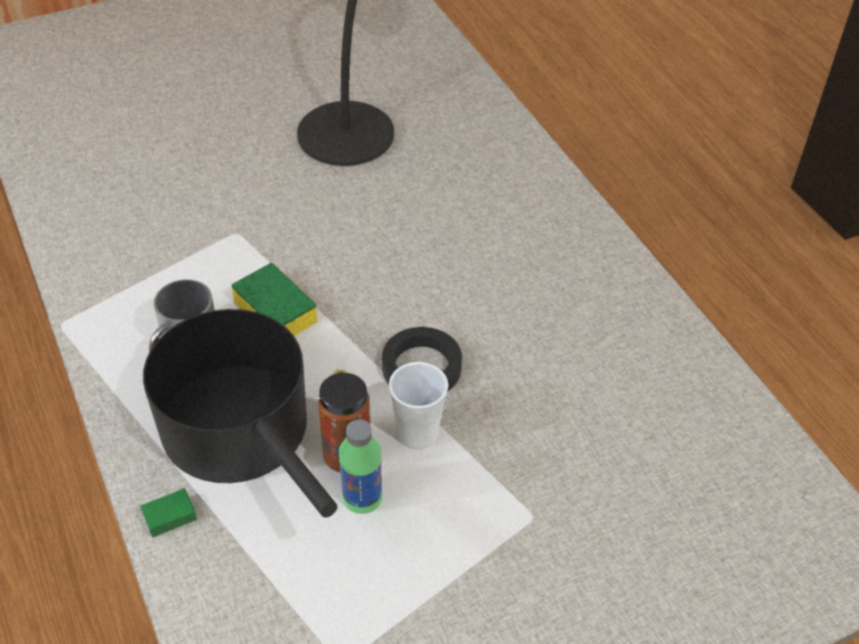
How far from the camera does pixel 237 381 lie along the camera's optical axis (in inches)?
60.39

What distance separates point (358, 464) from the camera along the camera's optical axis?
52.15 inches

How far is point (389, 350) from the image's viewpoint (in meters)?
1.549

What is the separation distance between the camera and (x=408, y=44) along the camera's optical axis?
2.083 m

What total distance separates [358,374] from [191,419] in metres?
0.232

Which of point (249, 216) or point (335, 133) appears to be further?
point (335, 133)

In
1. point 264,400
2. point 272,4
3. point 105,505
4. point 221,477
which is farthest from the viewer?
point 105,505

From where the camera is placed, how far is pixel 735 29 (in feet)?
11.505

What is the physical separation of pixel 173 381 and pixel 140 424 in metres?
0.070

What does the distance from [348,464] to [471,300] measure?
0.410m

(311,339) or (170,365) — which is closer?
(170,365)

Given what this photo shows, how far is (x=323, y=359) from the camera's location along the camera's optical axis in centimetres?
156.8

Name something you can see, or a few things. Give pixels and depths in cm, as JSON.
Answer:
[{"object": "block", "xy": [168, 512], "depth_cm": 137.2}, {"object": "jar", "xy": [339, 411], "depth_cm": 134.2}]

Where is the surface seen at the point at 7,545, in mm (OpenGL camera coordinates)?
(-842, -446, -2241)

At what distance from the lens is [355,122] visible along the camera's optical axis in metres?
1.895

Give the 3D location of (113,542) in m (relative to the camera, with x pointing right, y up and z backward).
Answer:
(-0.634, -0.442, -2.249)

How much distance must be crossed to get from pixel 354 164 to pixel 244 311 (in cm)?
45.9

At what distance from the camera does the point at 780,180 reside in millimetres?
3025
